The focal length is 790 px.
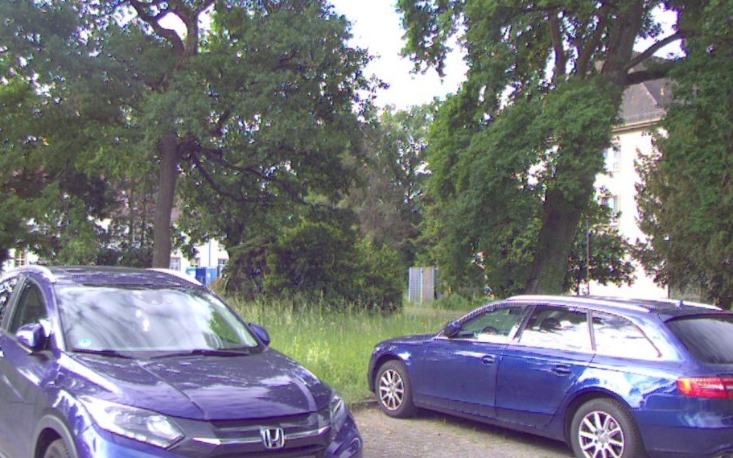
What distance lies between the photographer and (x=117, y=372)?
410 centimetres

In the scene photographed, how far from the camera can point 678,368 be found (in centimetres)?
648

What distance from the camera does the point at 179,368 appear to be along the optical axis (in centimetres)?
423

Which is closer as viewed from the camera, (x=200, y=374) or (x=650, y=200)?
(x=200, y=374)

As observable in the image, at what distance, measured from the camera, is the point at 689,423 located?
644 centimetres

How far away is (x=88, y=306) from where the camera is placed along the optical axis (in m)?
7.20

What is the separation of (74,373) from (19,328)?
0.73m

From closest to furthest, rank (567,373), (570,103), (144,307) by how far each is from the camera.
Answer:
(144,307) → (567,373) → (570,103)

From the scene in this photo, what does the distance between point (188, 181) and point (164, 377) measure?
27.5 m

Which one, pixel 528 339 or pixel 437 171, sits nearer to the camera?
pixel 528 339

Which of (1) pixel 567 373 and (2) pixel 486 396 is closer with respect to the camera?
(1) pixel 567 373

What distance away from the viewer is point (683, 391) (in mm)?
6492

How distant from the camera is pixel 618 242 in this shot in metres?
46.9

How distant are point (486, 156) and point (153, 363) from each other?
67.7 feet

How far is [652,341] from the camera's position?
674 cm

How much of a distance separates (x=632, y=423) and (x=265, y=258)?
26.0 m

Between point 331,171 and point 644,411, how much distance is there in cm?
2228

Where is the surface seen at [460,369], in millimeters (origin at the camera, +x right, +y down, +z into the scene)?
(928, 1373, 8237)

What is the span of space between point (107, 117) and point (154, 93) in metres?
6.62

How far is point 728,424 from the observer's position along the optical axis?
20.6 ft

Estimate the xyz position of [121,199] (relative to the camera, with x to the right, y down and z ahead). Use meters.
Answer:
(-14.68, -1.76, 46.07)

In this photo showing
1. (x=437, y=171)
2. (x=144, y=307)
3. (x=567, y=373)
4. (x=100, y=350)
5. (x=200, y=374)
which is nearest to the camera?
(x=200, y=374)

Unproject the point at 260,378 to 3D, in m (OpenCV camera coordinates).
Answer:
(-0.60, 0.81, 4.37)
